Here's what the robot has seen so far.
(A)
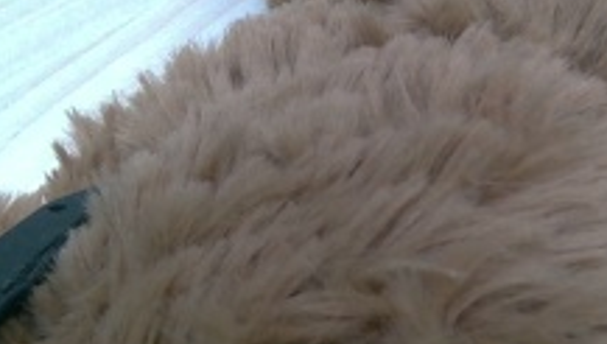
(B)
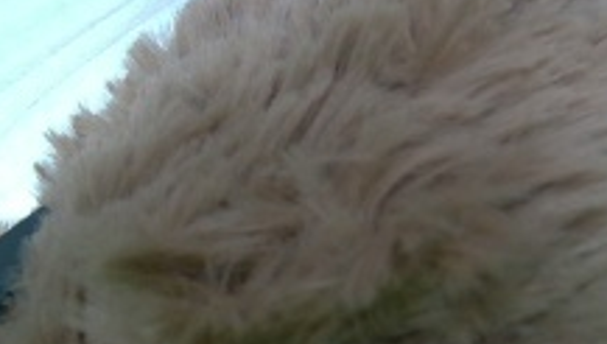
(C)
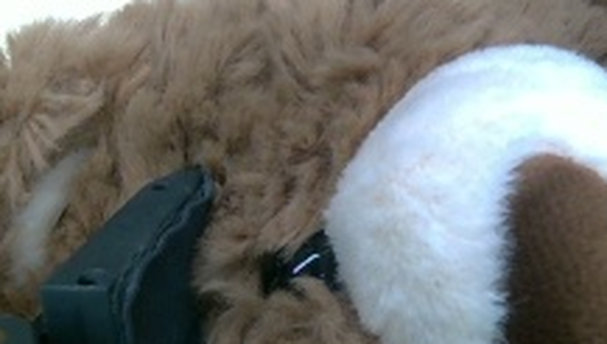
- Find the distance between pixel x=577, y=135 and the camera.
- The depth at pixel x=577, y=135 is 3.0 inches.
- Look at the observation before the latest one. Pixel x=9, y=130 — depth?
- Pixel x=9, y=130 sits 6.6 inches from the camera.
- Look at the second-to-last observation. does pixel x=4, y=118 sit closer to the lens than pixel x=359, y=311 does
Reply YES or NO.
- NO.
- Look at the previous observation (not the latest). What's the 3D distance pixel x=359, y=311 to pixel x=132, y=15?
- Straight-line distance, pixel x=359, y=311 to pixel x=132, y=15: 5.7 inches.
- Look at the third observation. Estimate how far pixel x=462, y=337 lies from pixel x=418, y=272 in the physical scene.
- The direct distance between pixel x=418, y=272 and pixel x=462, y=337 works out to 0.4 inches.
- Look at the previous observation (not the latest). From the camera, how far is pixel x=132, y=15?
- Seen from the camera, pixel x=132, y=15 lies at a depth of 7.1 inches.
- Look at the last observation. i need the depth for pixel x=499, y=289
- Along the camera's viewing axis, pixel x=499, y=289 is 2.8 inches out.
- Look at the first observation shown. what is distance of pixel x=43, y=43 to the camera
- Pixel x=43, y=43 has a depth from the camera of 7.7 inches.
